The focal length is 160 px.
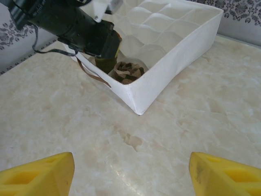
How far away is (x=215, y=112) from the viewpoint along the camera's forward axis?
34.9cm

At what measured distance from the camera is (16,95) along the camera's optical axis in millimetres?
481

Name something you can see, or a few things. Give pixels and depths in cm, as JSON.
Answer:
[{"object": "rolled brown argyle sock", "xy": [128, 70], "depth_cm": 32.1}, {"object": "white divided box", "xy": [179, 45], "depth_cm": 33.5}, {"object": "bench", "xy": [102, 122], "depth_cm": 37.9}, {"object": "marbled desk", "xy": [81, 110], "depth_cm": 40.9}]

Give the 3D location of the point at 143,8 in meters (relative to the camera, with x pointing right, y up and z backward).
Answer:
(0.040, 0.282, -0.493)

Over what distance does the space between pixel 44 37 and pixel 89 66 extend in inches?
18.37

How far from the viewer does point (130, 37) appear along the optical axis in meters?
0.425

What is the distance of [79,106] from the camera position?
0.418 meters

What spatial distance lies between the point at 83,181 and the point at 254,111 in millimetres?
378

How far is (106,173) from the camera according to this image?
31.0 cm

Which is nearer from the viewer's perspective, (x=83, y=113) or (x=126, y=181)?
(x=126, y=181)

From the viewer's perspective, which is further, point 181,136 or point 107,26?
point 181,136

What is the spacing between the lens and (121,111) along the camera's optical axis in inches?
15.29

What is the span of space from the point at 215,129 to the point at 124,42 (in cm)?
29.5

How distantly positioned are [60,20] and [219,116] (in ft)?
1.132

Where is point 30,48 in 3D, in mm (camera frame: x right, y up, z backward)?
(-409, 210, -650)

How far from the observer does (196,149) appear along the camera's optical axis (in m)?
0.310

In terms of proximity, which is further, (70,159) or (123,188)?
(123,188)

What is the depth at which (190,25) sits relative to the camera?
0.421 meters
